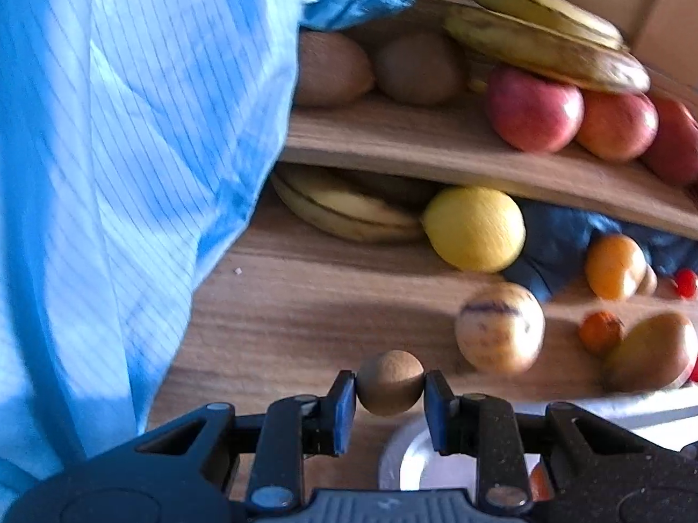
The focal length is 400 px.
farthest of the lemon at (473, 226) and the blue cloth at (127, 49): lemon
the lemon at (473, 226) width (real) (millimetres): 64
